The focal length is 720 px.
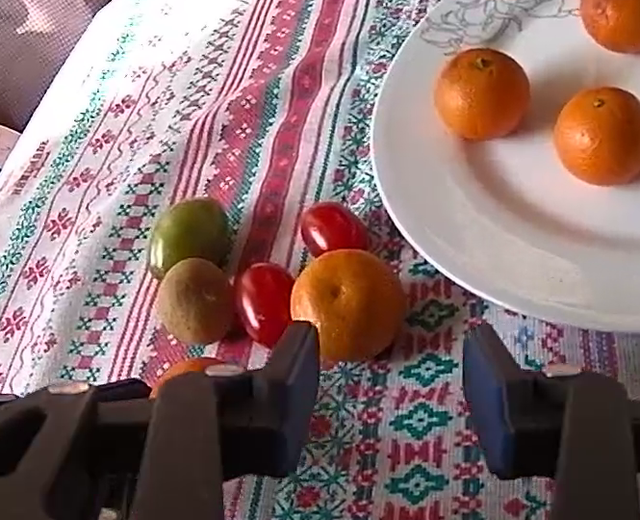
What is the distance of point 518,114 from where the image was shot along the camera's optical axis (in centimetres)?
22.0

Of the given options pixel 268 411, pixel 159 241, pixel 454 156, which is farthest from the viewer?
pixel 159 241

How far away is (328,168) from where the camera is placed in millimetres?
268

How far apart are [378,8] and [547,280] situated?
0.191m

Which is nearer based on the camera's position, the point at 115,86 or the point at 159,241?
the point at 159,241

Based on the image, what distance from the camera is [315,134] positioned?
0.929 feet

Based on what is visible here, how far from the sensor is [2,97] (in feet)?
2.090

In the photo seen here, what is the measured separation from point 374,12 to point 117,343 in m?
0.188

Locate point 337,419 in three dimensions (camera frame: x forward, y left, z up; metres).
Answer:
(0.201, -0.004, -0.046)

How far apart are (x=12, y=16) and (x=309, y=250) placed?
500mm

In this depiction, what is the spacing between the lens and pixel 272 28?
35.8cm

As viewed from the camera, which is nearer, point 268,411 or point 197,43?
point 268,411

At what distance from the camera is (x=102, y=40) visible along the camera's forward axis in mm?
438

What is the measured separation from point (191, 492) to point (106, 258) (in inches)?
9.35

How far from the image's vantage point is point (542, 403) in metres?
0.096

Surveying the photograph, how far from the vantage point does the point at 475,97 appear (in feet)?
0.718

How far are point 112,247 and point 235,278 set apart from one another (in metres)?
0.072

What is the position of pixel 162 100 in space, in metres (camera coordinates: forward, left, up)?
(0.364, 0.084, 0.082)

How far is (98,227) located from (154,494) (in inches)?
9.94

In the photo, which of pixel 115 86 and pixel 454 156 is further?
pixel 115 86

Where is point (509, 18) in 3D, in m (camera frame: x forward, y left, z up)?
(0.263, -0.074, 0.094)

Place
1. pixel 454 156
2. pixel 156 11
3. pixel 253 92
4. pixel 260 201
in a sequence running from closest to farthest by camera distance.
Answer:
pixel 454 156 < pixel 260 201 < pixel 253 92 < pixel 156 11

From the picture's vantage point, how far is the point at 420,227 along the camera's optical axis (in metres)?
0.210
